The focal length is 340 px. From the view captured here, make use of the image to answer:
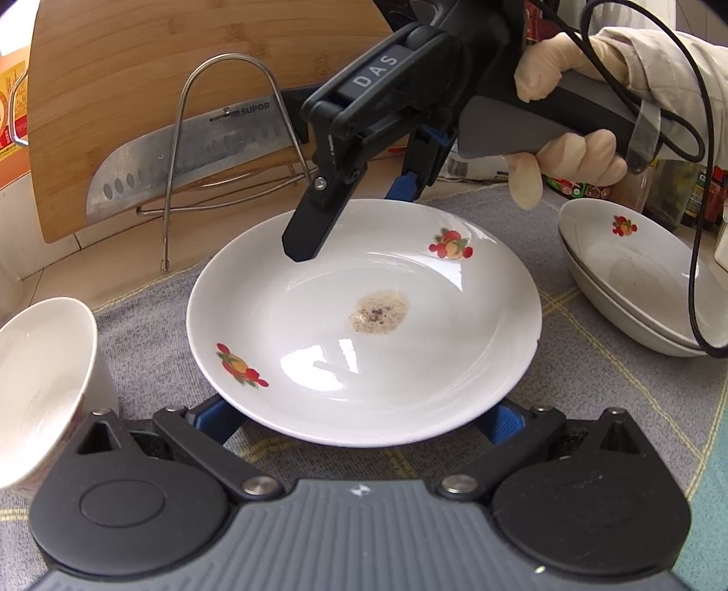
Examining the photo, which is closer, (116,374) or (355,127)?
(355,127)

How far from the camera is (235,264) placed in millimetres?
184

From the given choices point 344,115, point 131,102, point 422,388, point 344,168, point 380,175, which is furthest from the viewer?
point 380,175

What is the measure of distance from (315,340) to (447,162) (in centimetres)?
28.2

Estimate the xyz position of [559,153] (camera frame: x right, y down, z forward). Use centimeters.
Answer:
(9.6, -7.2, 13.1)

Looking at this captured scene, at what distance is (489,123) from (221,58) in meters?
0.184

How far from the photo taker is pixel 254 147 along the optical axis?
0.233 metres

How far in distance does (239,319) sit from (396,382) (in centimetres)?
8.5

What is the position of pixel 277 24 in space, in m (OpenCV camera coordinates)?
(-0.070, -0.239, 0.210)

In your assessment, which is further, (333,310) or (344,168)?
(333,310)

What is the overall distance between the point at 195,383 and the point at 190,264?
116 millimetres

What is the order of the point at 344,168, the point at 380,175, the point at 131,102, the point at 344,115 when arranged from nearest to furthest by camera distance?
the point at 344,115
the point at 344,168
the point at 131,102
the point at 380,175

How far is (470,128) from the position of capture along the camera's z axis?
0.147 m

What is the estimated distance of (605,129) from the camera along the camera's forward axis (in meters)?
0.119

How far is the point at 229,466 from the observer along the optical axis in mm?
66

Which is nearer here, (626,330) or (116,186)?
(626,330)

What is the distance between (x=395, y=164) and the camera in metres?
0.392

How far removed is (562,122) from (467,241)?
95 mm

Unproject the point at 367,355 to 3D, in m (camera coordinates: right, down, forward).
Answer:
(0.003, 0.025, 0.165)

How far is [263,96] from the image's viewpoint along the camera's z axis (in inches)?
8.54

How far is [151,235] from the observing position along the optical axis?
0.279 meters

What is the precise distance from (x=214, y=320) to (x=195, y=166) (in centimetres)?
13.9

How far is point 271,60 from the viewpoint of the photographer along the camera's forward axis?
220 millimetres
